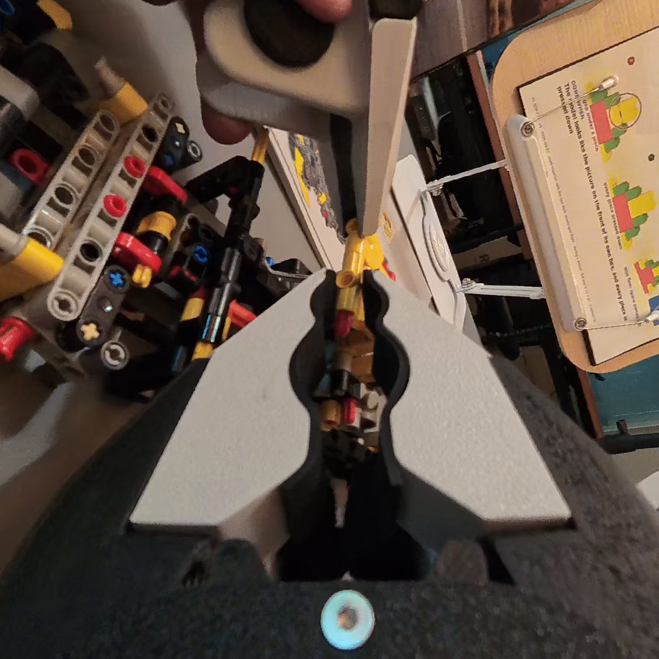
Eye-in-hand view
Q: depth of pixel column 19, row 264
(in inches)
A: Maybe 3.9 inches.
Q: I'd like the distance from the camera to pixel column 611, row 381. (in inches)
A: About 148.5 inches from the camera.
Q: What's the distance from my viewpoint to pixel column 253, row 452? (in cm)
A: 7.6 centimeters, roughly.
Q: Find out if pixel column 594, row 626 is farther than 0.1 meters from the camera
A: no
